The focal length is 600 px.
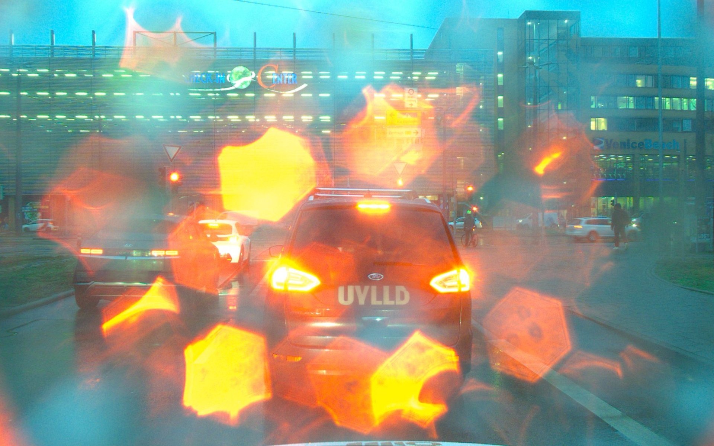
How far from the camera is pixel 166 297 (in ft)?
32.1

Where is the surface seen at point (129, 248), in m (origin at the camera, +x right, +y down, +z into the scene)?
(-3.76, 0.45, 9.66)

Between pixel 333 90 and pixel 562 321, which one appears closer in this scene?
pixel 562 321

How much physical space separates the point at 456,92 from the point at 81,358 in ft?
68.1

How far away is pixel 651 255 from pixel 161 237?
15.9 m

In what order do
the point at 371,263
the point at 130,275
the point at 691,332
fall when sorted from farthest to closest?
the point at 130,275
the point at 691,332
the point at 371,263

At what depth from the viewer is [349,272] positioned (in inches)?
187

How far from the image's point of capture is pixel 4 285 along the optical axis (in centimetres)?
1292

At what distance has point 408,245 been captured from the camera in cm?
469

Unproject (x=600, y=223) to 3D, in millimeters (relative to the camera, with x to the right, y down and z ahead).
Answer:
(15022, 269, 37949)

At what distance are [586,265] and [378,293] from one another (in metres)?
13.1

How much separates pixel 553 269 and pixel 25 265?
15.4 meters

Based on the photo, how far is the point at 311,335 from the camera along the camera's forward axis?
468 centimetres

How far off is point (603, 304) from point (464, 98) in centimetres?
1781

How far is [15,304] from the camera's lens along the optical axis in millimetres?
9971

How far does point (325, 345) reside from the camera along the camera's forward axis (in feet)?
15.2

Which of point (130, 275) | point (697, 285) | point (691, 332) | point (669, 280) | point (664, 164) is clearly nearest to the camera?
point (691, 332)

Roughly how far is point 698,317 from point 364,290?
6258 mm

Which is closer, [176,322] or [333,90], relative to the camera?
[176,322]

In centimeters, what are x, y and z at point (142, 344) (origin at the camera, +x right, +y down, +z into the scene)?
(-351, 190, 956)

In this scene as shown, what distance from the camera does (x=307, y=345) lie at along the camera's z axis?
4707 millimetres

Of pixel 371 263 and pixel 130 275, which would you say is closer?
pixel 371 263

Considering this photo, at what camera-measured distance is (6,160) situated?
79.6m
